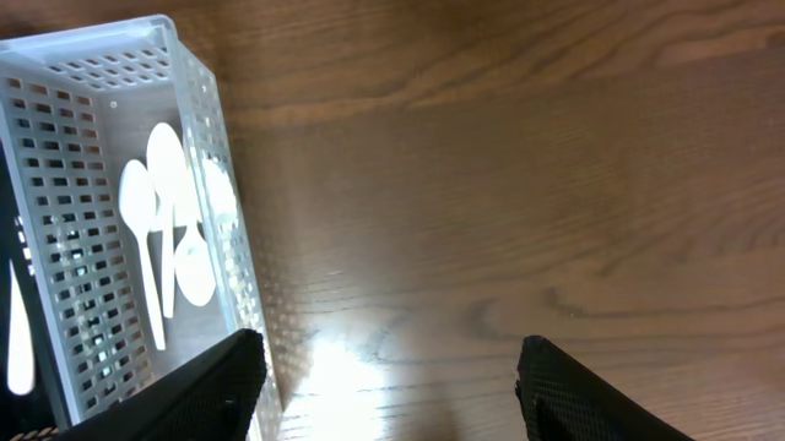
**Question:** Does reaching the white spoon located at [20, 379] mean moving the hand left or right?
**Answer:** left

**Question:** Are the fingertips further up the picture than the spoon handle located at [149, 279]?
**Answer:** no

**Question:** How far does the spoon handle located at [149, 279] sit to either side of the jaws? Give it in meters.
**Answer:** 0.212 to the left

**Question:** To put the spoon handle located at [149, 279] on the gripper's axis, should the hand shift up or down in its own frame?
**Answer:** down

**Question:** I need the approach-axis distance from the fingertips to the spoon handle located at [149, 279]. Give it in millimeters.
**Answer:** 220

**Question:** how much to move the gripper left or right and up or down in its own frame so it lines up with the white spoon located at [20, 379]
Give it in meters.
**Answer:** 0.321 to the left and 0.198 down

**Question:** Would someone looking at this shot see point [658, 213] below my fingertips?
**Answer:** no

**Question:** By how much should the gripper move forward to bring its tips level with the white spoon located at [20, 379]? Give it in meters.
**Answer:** 0.180

